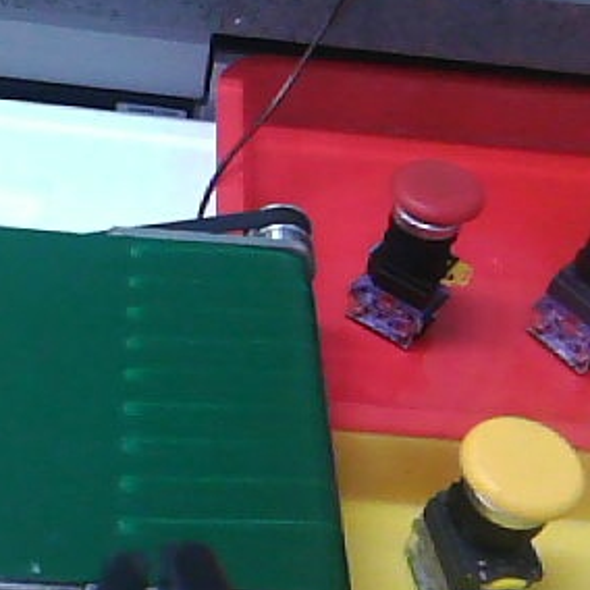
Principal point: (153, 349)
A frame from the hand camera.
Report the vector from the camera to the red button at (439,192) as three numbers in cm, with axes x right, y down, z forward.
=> 11.3, -6.2, 40.5
